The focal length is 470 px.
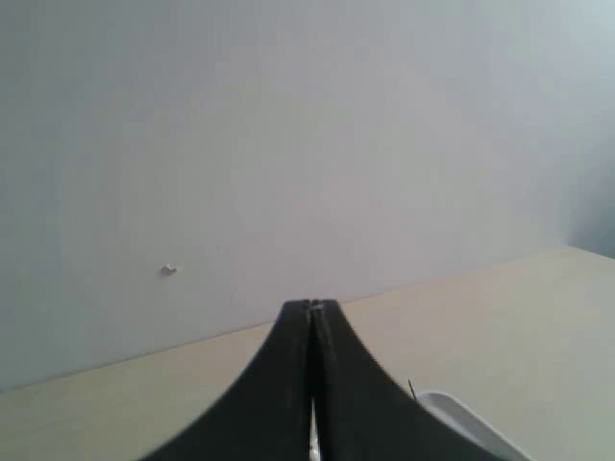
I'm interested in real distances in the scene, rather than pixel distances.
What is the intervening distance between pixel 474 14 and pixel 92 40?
553 mm

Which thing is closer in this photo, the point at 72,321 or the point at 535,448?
the point at 535,448

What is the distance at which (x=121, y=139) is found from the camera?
1.856 feet

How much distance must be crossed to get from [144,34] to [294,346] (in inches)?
20.94

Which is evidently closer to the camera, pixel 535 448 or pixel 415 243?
pixel 535 448

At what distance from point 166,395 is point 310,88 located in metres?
0.44

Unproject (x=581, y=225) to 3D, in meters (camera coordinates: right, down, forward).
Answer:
(0.617, 0.036, 1.068)

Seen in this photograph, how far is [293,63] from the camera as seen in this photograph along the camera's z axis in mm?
631

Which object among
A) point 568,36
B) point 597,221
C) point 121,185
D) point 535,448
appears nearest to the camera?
point 535,448

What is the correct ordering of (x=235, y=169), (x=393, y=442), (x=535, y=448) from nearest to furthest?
(x=393, y=442)
(x=535, y=448)
(x=235, y=169)

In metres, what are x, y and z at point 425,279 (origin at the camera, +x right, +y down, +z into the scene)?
(0.225, 0.134, 0.895)

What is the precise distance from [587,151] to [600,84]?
0.446 feet

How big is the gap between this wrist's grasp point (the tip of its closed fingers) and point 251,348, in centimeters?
60.1

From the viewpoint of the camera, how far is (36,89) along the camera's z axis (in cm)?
51.0

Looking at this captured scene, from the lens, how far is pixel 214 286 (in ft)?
2.26

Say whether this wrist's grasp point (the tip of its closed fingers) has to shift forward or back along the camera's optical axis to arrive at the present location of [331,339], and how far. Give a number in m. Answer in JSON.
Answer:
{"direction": "back", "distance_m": 0.026}

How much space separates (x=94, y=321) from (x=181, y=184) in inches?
8.36

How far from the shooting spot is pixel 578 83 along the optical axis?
901 mm

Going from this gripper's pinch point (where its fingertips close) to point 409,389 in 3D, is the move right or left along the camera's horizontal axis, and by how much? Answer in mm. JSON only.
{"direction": "right", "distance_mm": 128}

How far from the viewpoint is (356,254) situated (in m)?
0.80

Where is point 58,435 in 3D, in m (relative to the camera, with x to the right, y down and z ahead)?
(-0.274, 0.250, 0.528)

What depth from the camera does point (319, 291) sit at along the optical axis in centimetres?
78.5

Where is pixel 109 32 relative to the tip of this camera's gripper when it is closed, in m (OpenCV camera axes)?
(-0.217, -0.226, 0.403)

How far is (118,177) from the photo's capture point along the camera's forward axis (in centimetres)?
57.9

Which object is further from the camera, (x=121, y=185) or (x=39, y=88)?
(x=121, y=185)

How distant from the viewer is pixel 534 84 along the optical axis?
33.50 inches

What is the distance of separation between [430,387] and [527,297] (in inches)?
13.52
